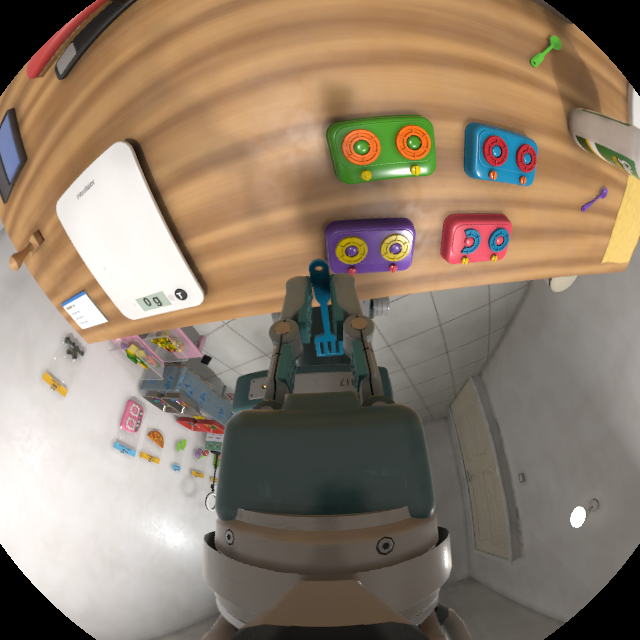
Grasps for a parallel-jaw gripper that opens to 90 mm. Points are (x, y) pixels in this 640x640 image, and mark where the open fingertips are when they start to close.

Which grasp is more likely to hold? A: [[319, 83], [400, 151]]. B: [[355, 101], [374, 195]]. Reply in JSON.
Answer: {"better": "B", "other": "finger_hits_object"}

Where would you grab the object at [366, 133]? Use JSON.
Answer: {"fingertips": [[376, 105], [388, 188]]}

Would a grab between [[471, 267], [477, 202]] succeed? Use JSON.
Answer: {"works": true}

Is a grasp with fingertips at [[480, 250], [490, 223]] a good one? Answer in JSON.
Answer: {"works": false, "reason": "too_narrow"}

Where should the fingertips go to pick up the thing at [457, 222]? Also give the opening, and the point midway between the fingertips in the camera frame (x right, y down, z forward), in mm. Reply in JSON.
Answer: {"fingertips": [[470, 265], [481, 206]], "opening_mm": 78, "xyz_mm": [178, -94, 216]}

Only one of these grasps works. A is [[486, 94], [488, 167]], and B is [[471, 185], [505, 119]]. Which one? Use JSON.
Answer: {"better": "B", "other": "finger_hits_object"}

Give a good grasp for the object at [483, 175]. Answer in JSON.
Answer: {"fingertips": [[497, 189], [503, 120]]}

